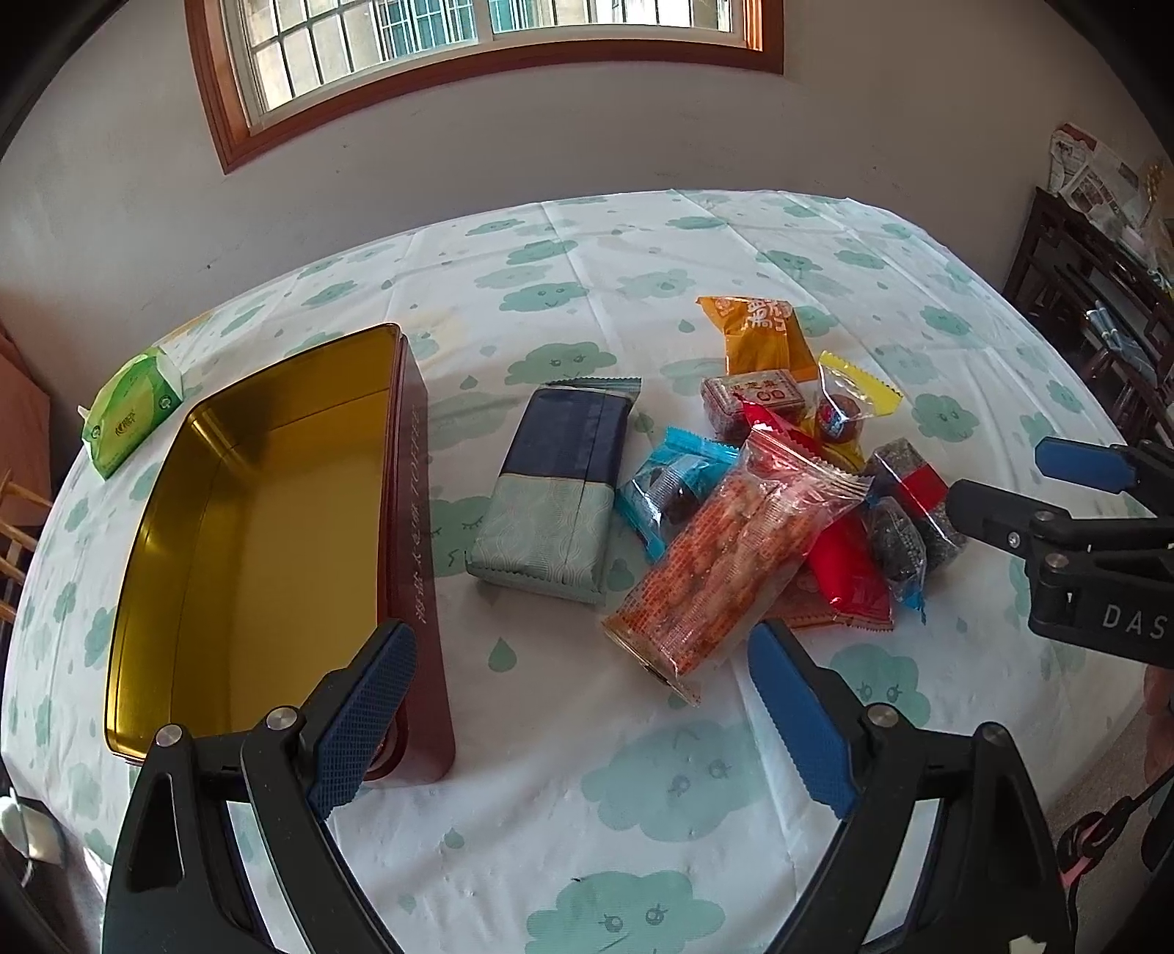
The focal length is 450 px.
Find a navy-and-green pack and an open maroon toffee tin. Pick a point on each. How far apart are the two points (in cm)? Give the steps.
Navy-and-green pack: pixel (557, 492), depth ~ 19.5 cm
Open maroon toffee tin: pixel (257, 529), depth ~ 21.9 cm
Difference across the image ~ 18.5 cm
Depth difference = 21.9 - 19.5 = 2.4 cm
Distance = sqrt(difference across the image**2 + depth difference**2) = sqrt(18.5**2 + 2.4**2) = 18.7 cm
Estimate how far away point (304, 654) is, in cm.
17.4
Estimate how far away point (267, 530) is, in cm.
21.8
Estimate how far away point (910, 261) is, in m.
0.38
